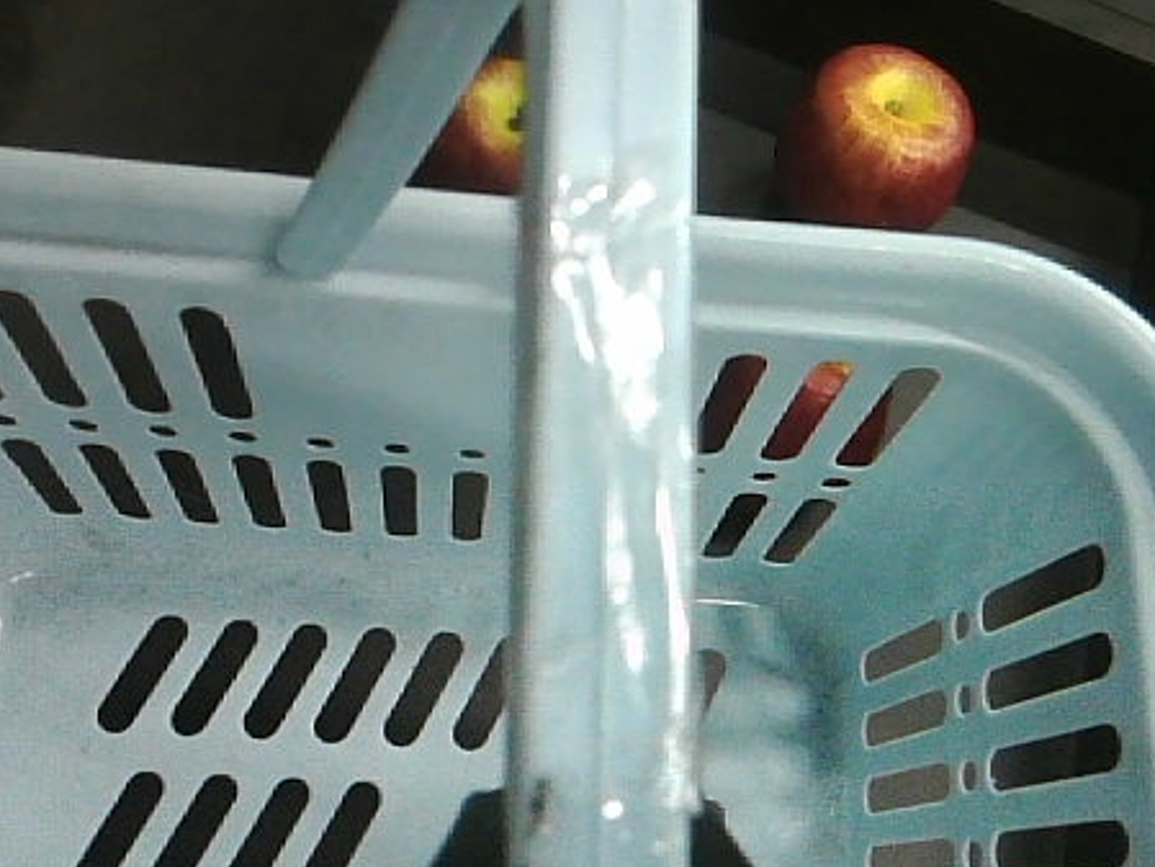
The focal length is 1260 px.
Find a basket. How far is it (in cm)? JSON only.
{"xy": [155, 526], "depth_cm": 32.3}
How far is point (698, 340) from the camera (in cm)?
23.2
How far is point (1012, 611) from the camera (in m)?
0.27
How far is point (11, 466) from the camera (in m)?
0.29
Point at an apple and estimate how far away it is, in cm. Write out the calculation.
Position in the image: (875, 147)
Endpoints: (786, 125), (973, 146)
Size in pixels = √((973 − 786)² + (146 − 125)²) = 188 px
Real size ≈ 7.5 cm
Depth = focal length × real size / size in pixels = 1260 × 7.5 / 188 = 50.3 cm
